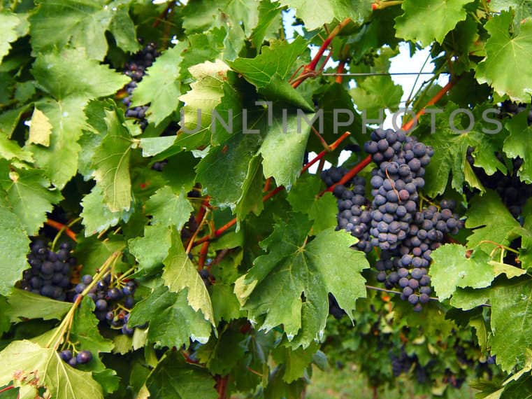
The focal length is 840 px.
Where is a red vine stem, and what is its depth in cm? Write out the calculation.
Pixel: (331, 148)
Endpoints: (198, 244), (456, 81)
Apparent size = sqrt((456 - 198)^2 + (244 - 81)^2) = 305 px
Actual size: about 27.6 cm
Depth = focal length * actual size / apparent size = 840 * 27.6 / 305 = 76.0 cm
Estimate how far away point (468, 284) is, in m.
0.66
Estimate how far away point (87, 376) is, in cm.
73.9
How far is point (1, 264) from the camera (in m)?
0.74
